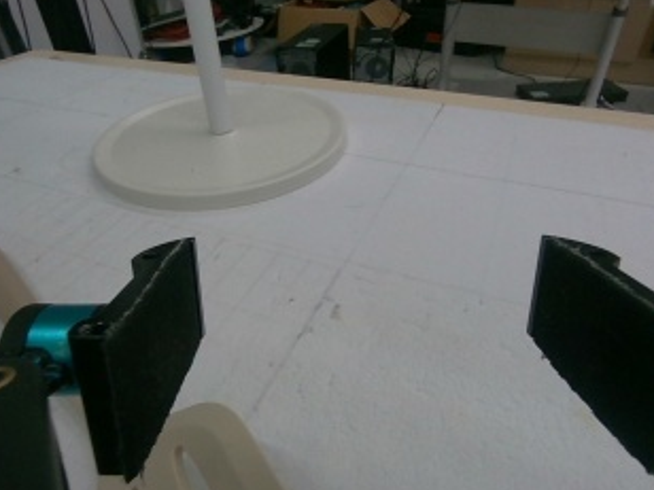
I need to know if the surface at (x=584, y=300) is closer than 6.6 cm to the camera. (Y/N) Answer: N
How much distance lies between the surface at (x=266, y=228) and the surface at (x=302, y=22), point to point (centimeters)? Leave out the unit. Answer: 248.5
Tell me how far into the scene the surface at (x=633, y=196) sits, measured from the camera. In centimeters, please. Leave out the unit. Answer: 31.2
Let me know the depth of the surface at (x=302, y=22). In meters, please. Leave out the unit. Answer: 2.476
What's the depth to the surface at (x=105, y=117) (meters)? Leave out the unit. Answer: 0.453
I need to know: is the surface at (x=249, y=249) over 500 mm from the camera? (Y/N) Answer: N
